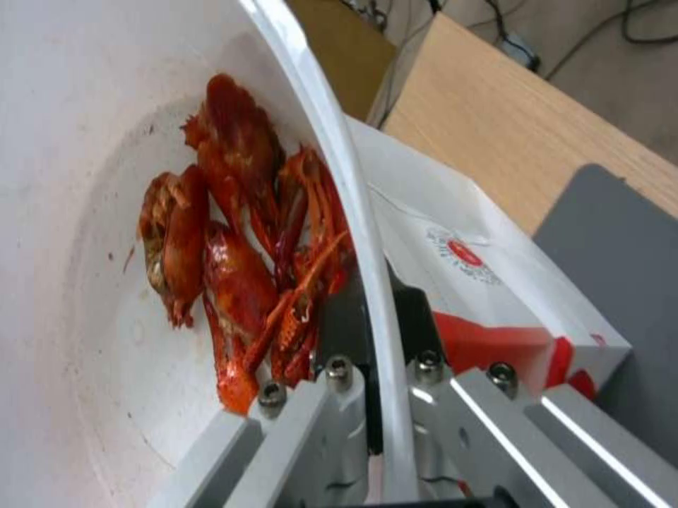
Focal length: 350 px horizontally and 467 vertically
distance from the container at pixel x=85, y=140 to the surface at x=521, y=186 is roughly 40.1 cm
From where the picture was taken, the container at pixel x=85, y=140 is about 17.6 cm away.
The distance from the camera to the surface at x=653, y=397 comes out to 28.7 cm.
From the look of it, the surface at x=521, y=186 is 39.1 cm from the camera.
The surface at x=114, y=169 has a depth from the camera of 18.4 cm.
Looking at the surface at x=52, y=352 and the surface at x=660, y=319, the one further back is the surface at x=660, y=319.
Between the surface at x=402, y=73 and the surface at x=590, y=289, the one that lies farther from the camera is the surface at x=402, y=73.
The actual distance between the surface at x=660, y=319 and the surface at x=653, y=397 is close to 4.9 cm.
